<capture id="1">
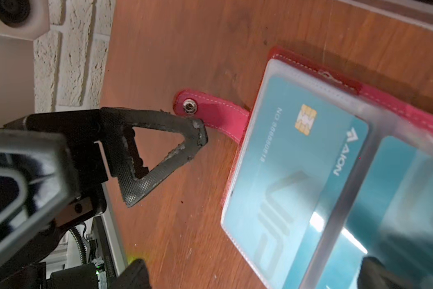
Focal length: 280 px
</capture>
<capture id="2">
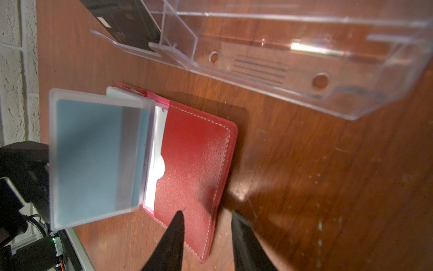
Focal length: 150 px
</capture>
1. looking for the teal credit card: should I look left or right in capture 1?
right
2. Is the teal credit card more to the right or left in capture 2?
left
